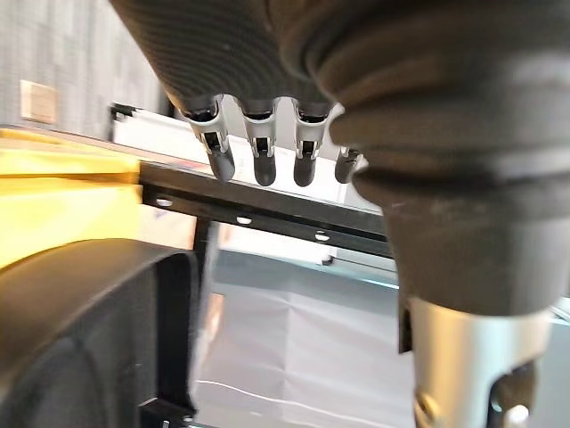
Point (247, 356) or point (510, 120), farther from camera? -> Point (247, 356).
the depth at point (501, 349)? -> 5.4 cm.
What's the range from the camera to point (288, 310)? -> 141.8 cm.
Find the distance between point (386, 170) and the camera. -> 6.0 cm.
